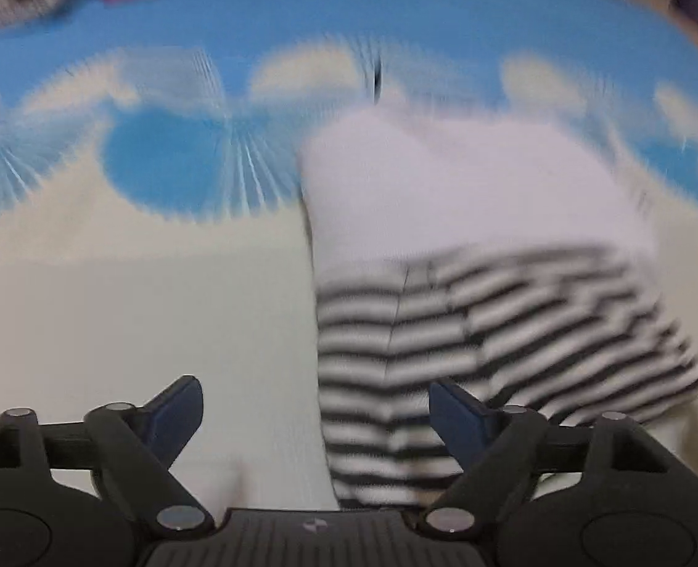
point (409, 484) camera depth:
18.5 centimetres
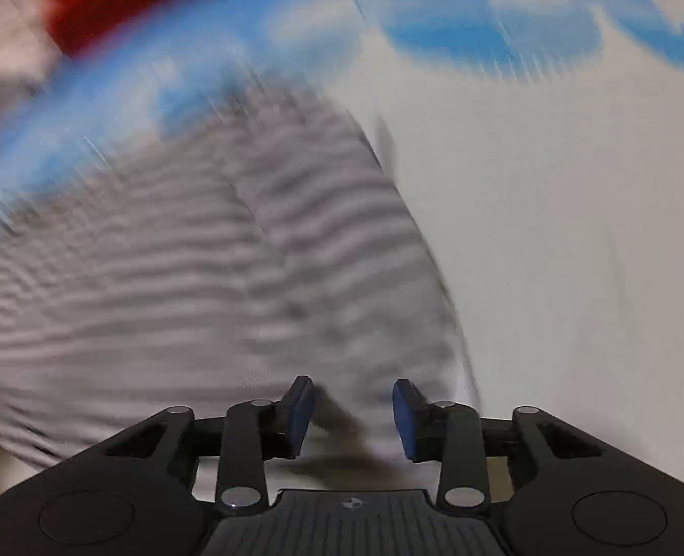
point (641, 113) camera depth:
21.1 centimetres
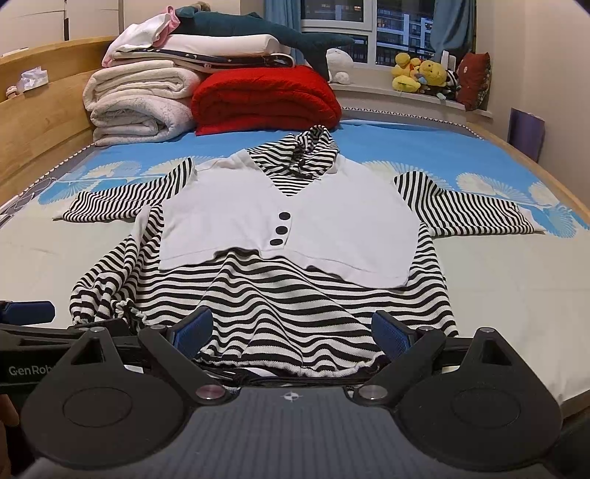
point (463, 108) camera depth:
116.3 centimetres
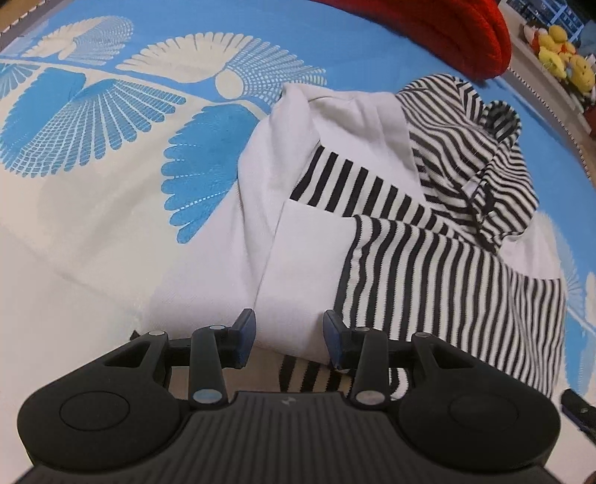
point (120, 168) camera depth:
19.1 centimetres
